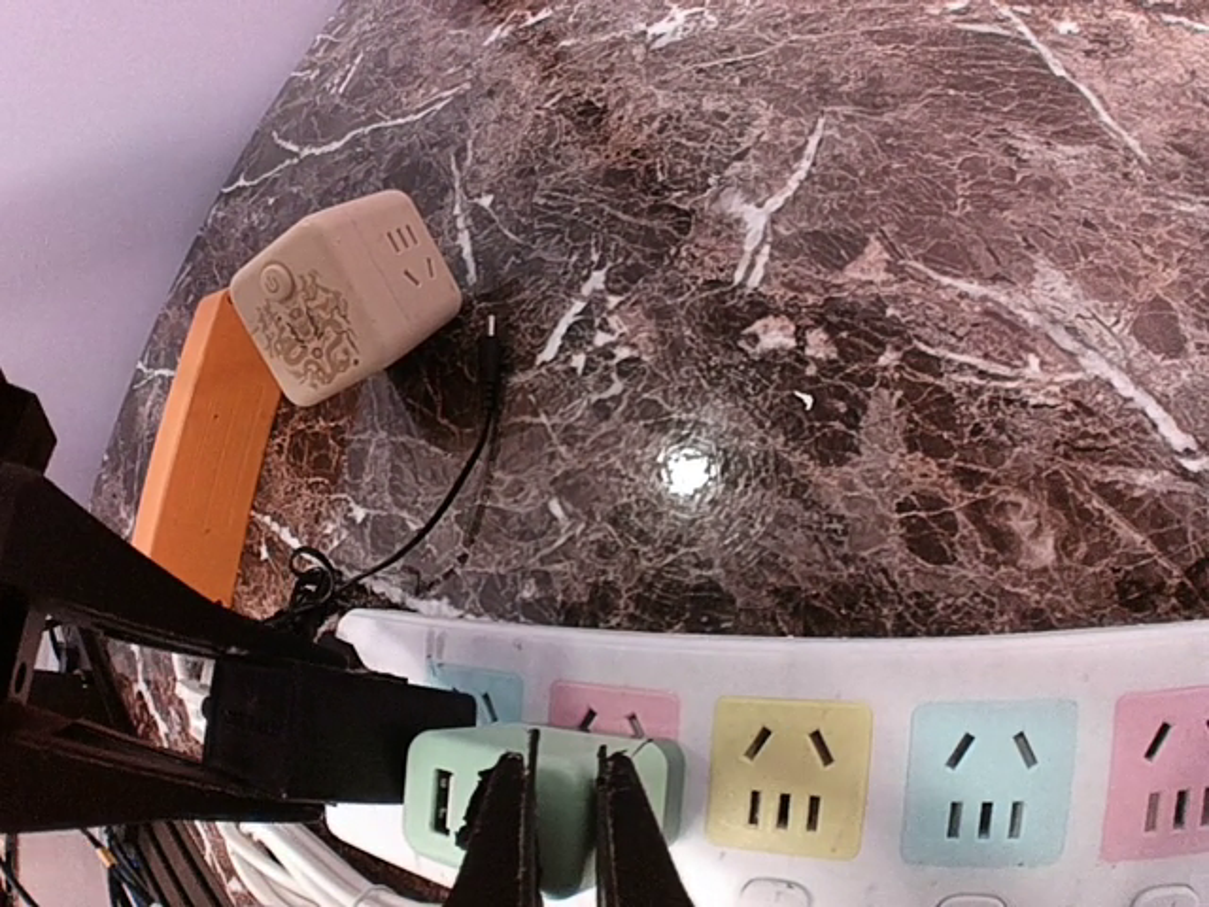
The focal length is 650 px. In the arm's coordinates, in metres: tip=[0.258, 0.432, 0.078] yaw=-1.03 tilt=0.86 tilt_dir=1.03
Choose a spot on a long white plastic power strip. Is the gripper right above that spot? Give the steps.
Long white plastic power strip: pixel (1089, 669)
Going straight down, the gripper lands at: (589, 783)
Gap right in the picture ≈ 0.084 m
Gap up in the picture ≈ 0.010 m
Picture right, in the arm's axes = (cos(yaw), sin(yaw)) = (cos(-1.03), sin(-1.03)) = (0.515, -0.857)
Picture up, in the arm's axes = (-sin(yaw), cos(yaw)) = (0.857, 0.515)
Move = gap right * picture right + gap up * picture up = 0.084 * (0.515, -0.857) + 0.010 * (0.857, 0.515) = (0.052, -0.067) m
Target = tip + move = (0.258, 0.432) + (0.052, -0.067) = (0.310, 0.365) m
Length of the move = sqrt(0.052^2 + (-0.067)^2) = 0.085 m
Lined up (within 0.02 m)? 0.085 >= 0.02, so no
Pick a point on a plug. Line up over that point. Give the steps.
Plug: pixel (354, 284)
Going straight down, the gripper lands at: (589, 783)
Gap right in the picture ≈ -0.094 m
Gap up in the picture ≈ 0.129 m
Picture right, in the arm's axes = (cos(yaw), sin(yaw)) = (cos(-1.03), sin(-1.03)) = (0.515, -0.857)
Picture up, in the arm's axes = (-sin(yaw), cos(yaw)) = (0.857, 0.515)
Move = gap right * picture right + gap up * picture up = -0.094 * (0.515, -0.857) + 0.129 * (0.857, 0.515) = (0.062, 0.147) m
Target = tip + move = (0.258, 0.432) + (0.062, 0.147) = (0.320, 0.579) m
Length of the move = sqrt(0.062^2 + 0.147^2) = 0.160 m
Lined up to begin with (within 0.02 m)? 0.160 >= 0.02, so no
